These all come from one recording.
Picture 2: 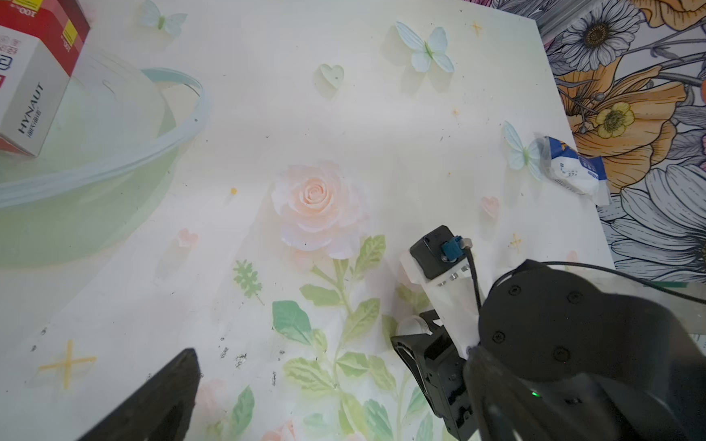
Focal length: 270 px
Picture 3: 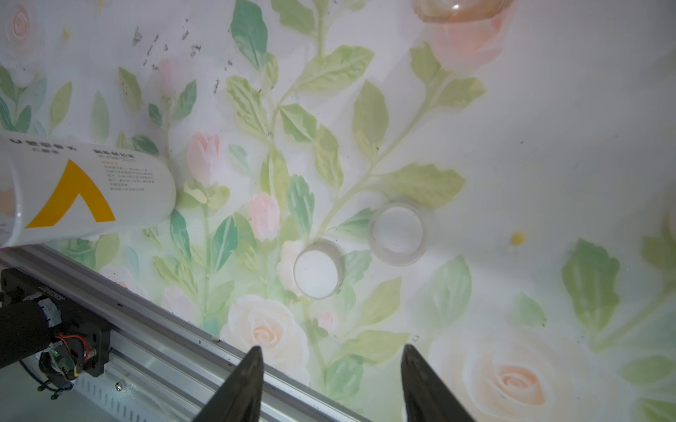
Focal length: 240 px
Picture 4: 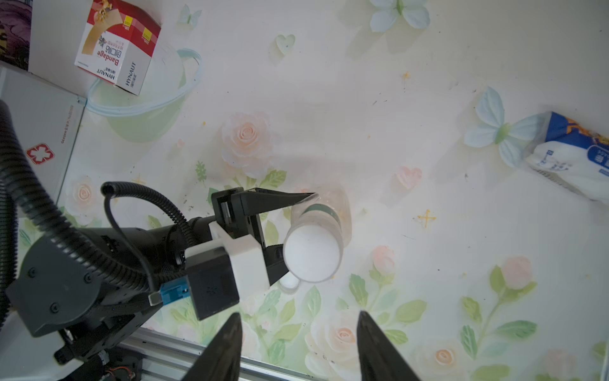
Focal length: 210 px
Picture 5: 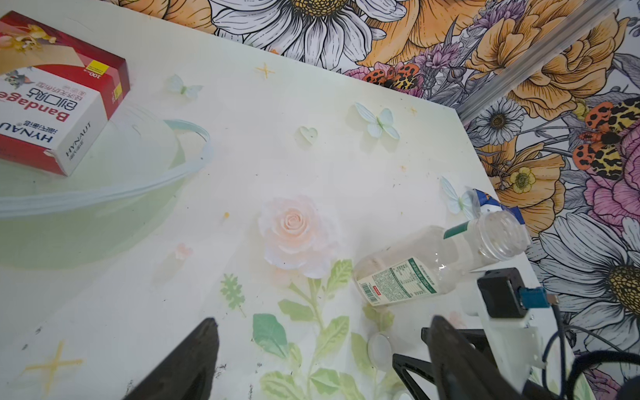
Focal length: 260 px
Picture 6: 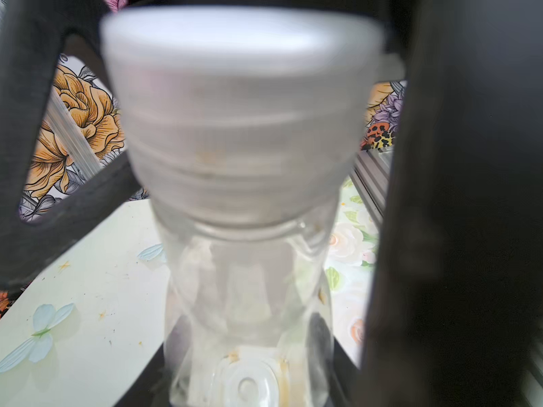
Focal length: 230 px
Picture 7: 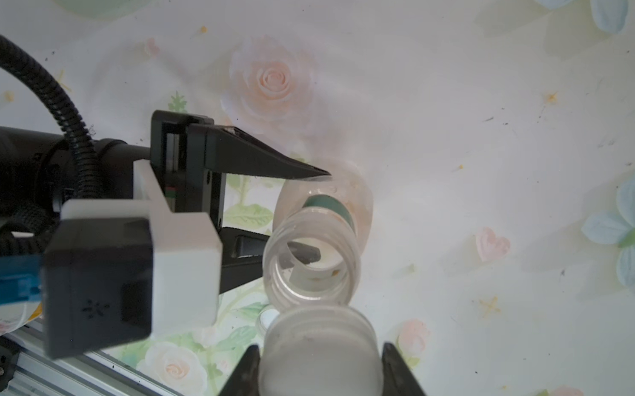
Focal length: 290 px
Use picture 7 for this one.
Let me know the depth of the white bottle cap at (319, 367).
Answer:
3.3 in
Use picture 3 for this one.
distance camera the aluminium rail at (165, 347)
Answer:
10.5 in
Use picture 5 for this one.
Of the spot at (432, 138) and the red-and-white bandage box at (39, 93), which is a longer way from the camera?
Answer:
the spot at (432, 138)
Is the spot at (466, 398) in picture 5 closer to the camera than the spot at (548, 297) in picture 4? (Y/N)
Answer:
Y
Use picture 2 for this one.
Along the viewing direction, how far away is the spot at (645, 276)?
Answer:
22.6 in
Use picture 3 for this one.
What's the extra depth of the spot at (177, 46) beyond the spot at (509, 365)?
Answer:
1.9 in
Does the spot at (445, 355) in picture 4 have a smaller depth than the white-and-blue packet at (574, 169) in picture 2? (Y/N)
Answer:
Y
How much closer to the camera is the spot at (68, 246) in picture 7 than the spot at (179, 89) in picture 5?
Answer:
11.4 in
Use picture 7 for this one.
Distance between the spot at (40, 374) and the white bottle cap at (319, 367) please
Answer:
20.4 in
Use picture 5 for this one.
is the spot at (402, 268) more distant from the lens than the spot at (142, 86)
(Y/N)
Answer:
N
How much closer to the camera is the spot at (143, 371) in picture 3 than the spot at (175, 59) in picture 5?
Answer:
4.2 in
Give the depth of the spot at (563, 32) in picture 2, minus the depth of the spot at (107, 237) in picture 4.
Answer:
18.9 in
